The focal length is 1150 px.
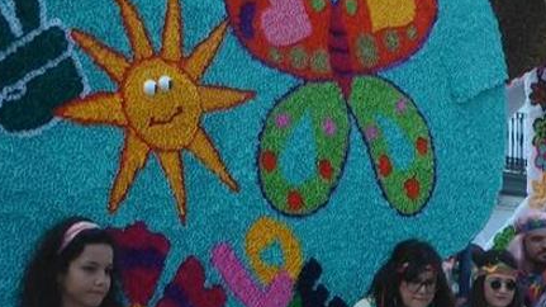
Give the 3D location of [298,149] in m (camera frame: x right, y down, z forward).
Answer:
(0.11, -0.02, 5.16)

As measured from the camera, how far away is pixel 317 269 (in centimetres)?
518

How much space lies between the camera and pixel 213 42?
486cm

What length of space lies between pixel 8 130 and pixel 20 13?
1.43 ft

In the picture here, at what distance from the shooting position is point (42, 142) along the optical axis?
167 inches

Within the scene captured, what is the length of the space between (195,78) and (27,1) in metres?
0.82

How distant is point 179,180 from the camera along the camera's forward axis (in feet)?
15.2

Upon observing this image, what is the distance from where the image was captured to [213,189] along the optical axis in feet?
15.6

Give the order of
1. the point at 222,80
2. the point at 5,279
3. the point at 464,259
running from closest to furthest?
the point at 5,279, the point at 222,80, the point at 464,259

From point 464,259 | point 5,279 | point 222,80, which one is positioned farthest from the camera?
point 464,259

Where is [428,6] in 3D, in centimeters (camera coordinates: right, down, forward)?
(80, -75, 593)

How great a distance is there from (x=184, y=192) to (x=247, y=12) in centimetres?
89

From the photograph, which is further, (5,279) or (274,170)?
(274,170)

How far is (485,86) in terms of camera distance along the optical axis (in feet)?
19.9

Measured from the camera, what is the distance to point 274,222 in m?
5.00

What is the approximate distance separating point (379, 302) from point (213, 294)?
0.72 metres

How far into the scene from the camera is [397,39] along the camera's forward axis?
5.72m

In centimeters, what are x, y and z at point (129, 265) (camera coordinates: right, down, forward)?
(-55, 43, 444)

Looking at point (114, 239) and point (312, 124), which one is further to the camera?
point (312, 124)

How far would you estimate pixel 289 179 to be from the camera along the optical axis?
5.09 metres

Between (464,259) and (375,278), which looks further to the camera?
(464,259)

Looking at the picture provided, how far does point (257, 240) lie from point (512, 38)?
245 cm

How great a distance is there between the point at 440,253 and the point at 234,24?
5.38 feet
